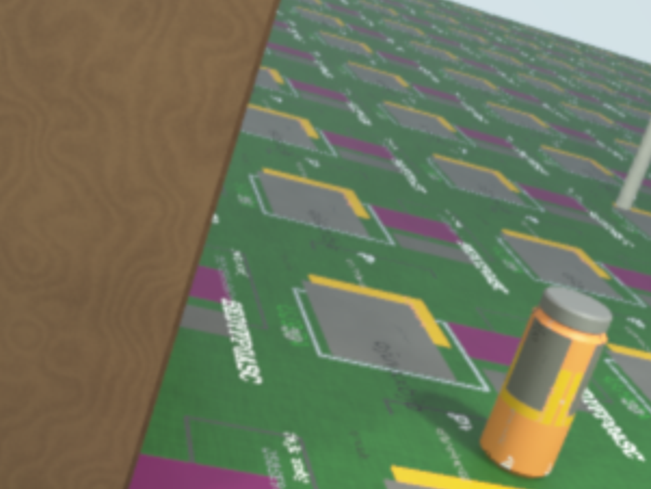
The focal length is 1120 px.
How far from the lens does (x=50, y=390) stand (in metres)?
0.627

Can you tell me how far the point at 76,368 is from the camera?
623mm

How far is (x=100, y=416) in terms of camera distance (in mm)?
633

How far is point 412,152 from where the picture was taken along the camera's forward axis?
6.105 feet

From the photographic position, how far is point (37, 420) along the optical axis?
633mm
